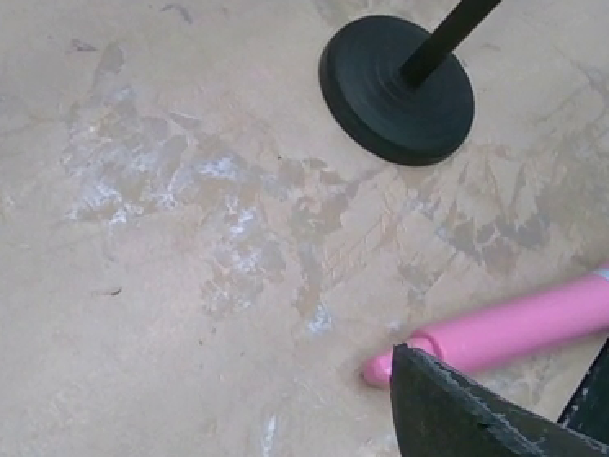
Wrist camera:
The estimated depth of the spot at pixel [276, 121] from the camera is 17.0 inches.
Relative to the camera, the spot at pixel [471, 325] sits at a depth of 15.4 inches.
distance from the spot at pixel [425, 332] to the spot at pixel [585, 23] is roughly 14.1 inches
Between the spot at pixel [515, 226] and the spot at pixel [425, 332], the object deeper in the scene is the spot at pixel [515, 226].
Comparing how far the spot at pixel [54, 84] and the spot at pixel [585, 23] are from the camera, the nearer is the spot at pixel [54, 84].
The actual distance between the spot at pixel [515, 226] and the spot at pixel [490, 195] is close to 1.0 inches.
